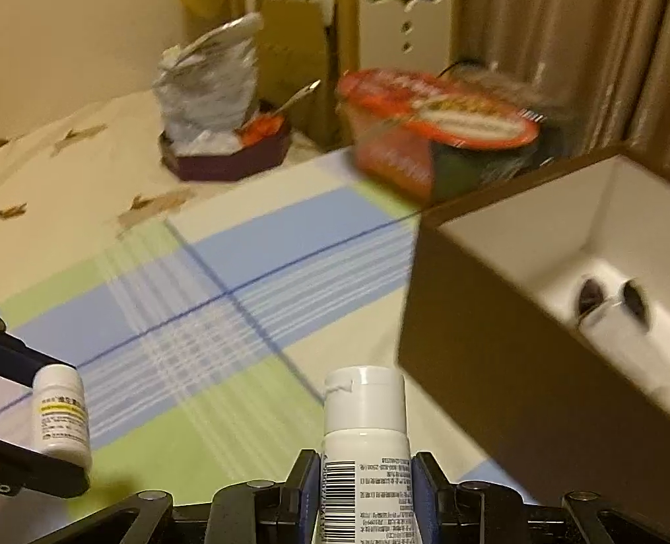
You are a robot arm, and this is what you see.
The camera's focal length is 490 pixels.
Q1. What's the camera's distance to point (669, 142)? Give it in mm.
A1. 1128 mm from the camera.

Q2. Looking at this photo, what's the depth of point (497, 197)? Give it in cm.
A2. The depth is 27.7 cm.

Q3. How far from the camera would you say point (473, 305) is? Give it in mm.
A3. I'd estimate 229 mm.

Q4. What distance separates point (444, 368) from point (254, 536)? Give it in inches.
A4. I get 8.2 in.

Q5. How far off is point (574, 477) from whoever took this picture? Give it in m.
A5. It's roughly 0.204 m from the lens.

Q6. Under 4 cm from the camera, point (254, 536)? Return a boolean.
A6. false

